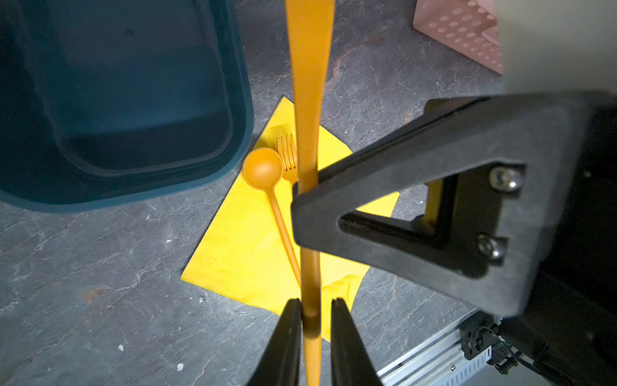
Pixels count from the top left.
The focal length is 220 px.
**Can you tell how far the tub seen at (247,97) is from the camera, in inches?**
Estimated at 6.3 in.

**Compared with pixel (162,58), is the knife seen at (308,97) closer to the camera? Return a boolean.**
true

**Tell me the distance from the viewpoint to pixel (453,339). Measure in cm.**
Roughly 38.2 cm from the viewpoint.

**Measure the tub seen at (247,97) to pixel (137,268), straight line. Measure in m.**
0.187 m or so.

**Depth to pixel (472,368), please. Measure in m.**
That's 0.407 m.

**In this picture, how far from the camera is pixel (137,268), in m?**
0.219 m.

